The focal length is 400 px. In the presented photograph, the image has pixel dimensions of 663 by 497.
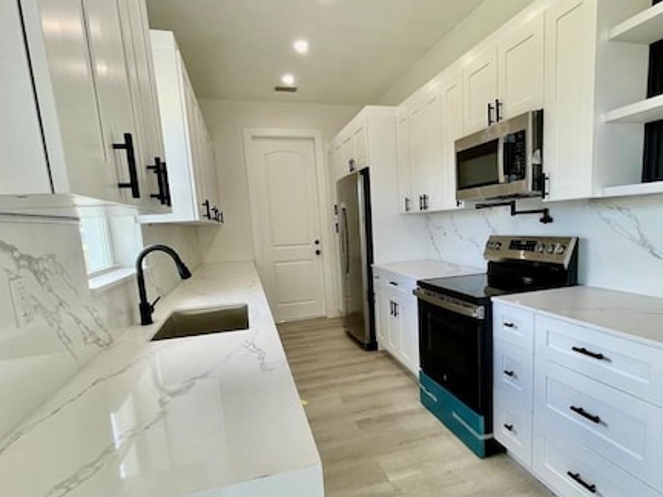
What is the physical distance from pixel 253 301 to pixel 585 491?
1835 mm

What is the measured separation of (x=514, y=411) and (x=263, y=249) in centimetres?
398

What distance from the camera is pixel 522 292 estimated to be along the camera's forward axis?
208cm

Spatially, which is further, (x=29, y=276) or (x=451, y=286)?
(x=451, y=286)

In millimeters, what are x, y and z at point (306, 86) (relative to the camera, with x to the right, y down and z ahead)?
(-240, -1800, 4804)

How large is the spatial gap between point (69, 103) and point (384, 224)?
327cm

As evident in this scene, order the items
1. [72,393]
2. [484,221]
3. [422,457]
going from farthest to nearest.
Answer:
[484,221] → [422,457] → [72,393]

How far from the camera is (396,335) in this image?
11.3 ft

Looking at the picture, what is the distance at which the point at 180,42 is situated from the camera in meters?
3.68

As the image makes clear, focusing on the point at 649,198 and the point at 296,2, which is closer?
the point at 649,198

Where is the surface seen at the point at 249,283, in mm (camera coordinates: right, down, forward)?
(-591, 276, 3101)

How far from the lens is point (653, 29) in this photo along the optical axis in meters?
1.64

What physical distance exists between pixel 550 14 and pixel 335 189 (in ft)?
11.4

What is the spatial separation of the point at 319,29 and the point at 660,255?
9.75 feet

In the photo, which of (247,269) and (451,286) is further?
(247,269)

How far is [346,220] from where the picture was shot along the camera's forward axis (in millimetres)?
4404

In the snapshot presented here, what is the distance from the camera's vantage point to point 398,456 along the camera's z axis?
2168 mm

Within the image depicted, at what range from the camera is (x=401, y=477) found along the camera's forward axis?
1980mm

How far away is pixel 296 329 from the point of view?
503 centimetres

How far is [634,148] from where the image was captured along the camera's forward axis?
1.79m

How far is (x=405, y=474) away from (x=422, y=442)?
0.32 metres

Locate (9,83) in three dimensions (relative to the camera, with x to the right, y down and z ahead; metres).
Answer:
(-0.49, -0.25, 0.72)

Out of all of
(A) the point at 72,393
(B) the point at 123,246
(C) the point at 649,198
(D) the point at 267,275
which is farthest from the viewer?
(D) the point at 267,275
